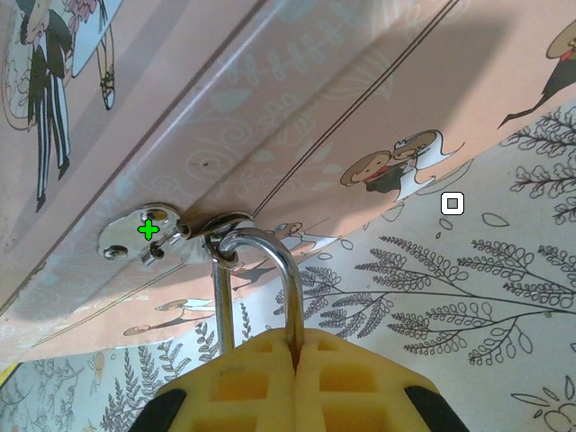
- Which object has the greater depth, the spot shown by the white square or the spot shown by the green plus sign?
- The spot shown by the white square
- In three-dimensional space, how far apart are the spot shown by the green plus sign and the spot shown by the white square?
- Roughly 3.4 inches
